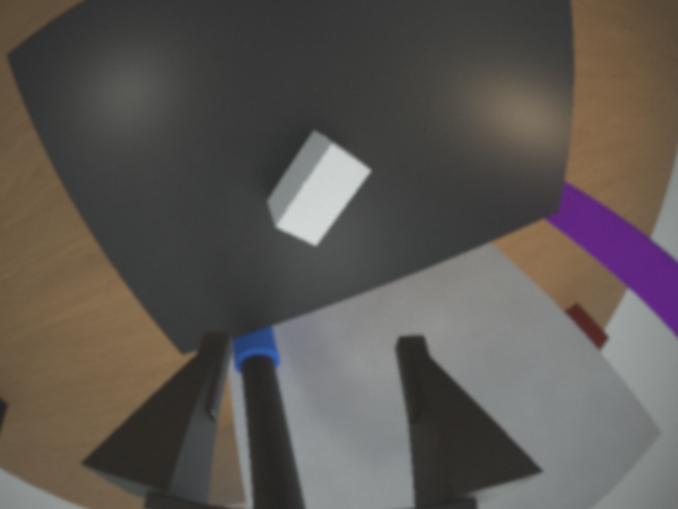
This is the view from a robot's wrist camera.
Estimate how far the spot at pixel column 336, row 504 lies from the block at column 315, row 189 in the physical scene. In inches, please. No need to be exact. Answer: 23 in
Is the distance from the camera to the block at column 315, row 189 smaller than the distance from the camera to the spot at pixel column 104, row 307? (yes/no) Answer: yes
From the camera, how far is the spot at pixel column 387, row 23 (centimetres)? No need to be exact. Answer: 33 cm
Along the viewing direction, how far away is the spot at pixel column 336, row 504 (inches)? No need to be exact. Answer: 19 in
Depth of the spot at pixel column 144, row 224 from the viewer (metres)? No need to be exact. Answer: 0.37 m
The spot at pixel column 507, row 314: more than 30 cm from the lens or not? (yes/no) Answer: yes
